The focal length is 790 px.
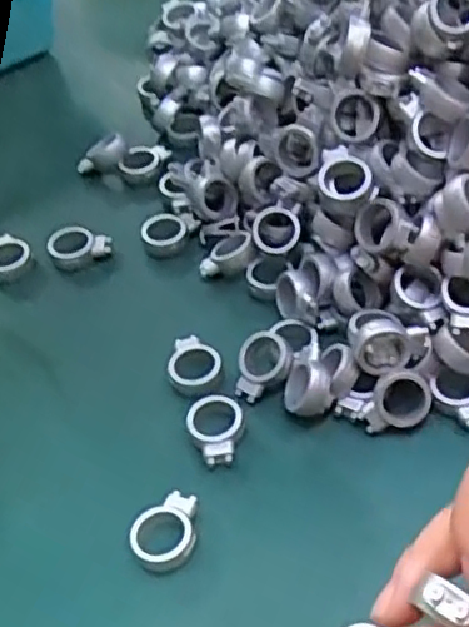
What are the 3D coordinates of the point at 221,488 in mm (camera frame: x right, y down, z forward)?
(-5, 78, 351)

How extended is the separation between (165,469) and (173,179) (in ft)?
0.628

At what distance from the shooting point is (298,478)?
349mm

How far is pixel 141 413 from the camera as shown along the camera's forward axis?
0.383 m

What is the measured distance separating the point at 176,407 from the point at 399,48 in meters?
0.202

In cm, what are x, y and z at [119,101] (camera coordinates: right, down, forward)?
(-8.0, -15.0, 58.4)

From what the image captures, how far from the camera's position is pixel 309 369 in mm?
363

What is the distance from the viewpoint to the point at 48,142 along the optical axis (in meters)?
0.554

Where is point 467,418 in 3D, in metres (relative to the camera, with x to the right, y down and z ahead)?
(0.106, 0.048, 0.350)

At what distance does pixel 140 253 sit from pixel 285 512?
0.608 feet

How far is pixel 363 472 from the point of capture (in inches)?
13.58

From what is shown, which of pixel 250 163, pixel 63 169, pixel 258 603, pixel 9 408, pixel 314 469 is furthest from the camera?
pixel 63 169

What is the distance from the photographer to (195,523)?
1.106 feet

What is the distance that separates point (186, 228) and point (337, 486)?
0.614 ft

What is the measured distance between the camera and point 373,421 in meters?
0.354

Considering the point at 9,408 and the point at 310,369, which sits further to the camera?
the point at 9,408

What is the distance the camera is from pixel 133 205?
19.40 inches

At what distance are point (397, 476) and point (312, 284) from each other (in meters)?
0.108

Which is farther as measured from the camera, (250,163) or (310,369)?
(250,163)

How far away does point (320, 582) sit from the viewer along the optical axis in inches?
12.32

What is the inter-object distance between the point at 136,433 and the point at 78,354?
0.201ft

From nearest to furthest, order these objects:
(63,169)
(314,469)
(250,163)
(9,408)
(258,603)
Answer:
(258,603), (314,469), (9,408), (250,163), (63,169)

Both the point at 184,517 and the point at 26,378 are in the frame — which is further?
the point at 26,378
